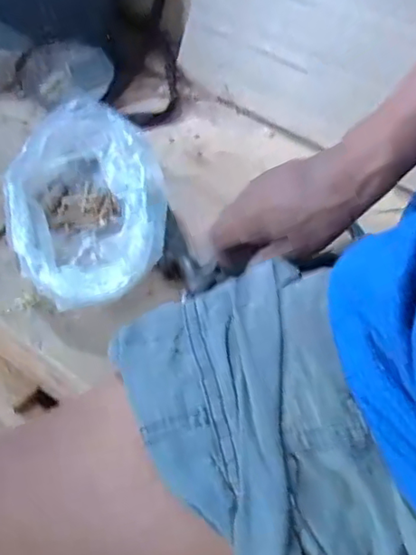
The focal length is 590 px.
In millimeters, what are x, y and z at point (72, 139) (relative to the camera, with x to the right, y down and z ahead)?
(-120, -120, 520)

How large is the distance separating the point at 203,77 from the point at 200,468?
480mm

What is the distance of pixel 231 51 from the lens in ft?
2.073

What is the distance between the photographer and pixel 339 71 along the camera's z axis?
605 millimetres

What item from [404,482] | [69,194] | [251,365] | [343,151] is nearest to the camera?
[404,482]

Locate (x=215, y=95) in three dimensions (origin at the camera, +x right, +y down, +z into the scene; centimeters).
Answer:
(0.7, -20.0, 66.7)

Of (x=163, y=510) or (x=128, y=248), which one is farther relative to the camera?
(x=128, y=248)

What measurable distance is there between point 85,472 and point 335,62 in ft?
1.538

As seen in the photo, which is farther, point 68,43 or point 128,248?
point 68,43

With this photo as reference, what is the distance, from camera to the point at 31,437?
319 mm

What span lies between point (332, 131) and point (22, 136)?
1.058 feet

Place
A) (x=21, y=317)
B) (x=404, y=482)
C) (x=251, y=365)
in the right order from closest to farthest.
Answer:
(x=404, y=482) → (x=251, y=365) → (x=21, y=317)

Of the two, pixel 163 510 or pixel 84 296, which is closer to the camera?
pixel 163 510

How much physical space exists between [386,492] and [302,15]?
18.45 inches

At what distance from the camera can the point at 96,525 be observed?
306 millimetres

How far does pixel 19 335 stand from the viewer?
0.448 meters

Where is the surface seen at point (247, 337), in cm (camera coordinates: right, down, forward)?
(2.2, 3.4, 33.4)

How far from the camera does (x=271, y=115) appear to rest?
0.650 meters

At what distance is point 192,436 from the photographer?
305 mm

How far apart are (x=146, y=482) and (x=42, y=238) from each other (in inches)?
8.44

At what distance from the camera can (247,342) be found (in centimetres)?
33.1

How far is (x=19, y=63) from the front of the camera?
63.4 cm

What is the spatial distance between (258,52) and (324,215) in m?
0.292
